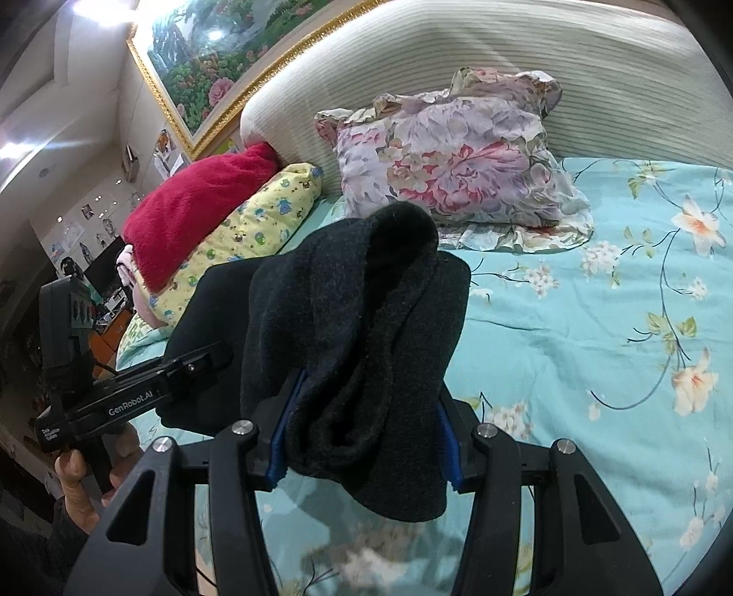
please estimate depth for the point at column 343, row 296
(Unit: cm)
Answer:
10.0
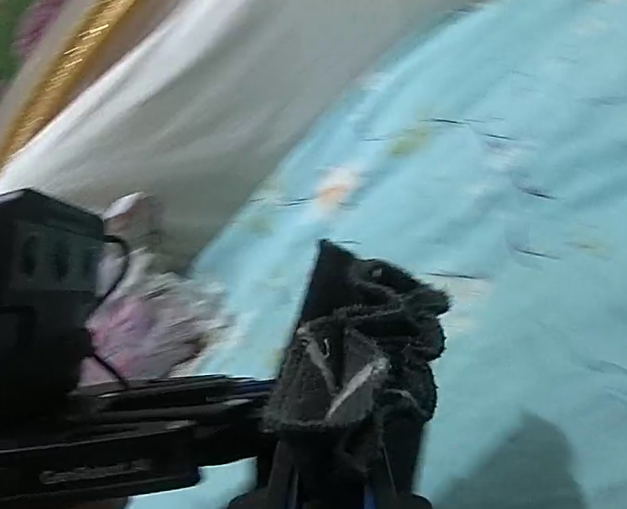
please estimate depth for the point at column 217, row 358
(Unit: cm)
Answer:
54.8
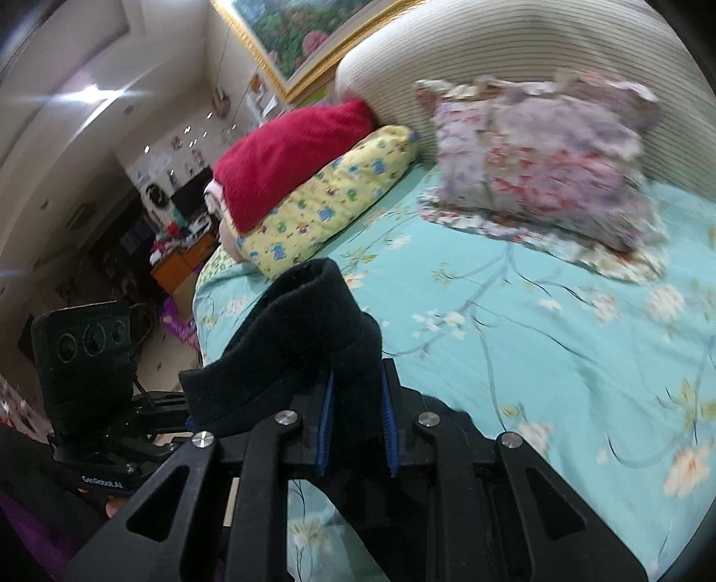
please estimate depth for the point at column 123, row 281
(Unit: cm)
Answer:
320.3
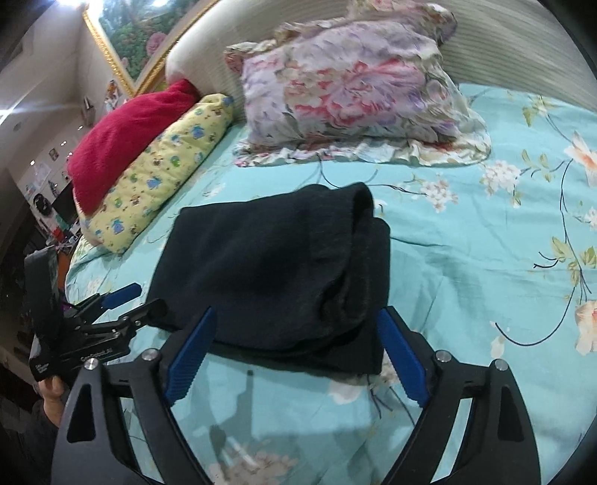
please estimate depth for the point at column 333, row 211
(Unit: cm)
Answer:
13.9
